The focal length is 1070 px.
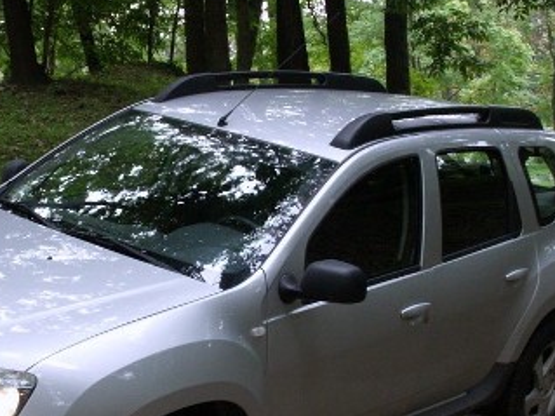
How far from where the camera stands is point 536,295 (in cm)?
608

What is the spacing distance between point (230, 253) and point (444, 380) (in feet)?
5.39

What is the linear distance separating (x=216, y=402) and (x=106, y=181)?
1.45m

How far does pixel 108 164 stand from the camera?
209 inches

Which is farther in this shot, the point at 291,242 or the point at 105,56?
the point at 105,56

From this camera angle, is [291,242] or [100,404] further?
[291,242]

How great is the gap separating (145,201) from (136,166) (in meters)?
0.33

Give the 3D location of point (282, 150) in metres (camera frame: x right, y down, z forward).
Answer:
(0.02, -0.27, 5.12)

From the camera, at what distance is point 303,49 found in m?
17.4

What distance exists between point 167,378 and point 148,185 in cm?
140

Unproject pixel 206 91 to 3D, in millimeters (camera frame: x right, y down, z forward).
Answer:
(-407, -656, 6092)

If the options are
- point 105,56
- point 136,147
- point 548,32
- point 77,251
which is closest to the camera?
point 77,251

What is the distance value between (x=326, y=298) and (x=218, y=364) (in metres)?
0.54

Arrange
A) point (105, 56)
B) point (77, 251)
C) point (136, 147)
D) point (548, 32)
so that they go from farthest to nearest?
point (548, 32) > point (105, 56) > point (136, 147) > point (77, 251)

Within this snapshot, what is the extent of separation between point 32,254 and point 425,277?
1943 mm

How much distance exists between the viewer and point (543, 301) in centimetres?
611

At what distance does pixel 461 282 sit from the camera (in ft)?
18.1

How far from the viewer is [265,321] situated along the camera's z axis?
14.3 feet

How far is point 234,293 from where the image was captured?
14.0 feet

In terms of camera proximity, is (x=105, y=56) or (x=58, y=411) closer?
(x=58, y=411)

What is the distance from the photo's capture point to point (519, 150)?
20.5 feet

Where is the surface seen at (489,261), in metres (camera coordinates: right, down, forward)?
(1.13, 0.29, 5.75)

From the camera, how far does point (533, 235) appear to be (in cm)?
616
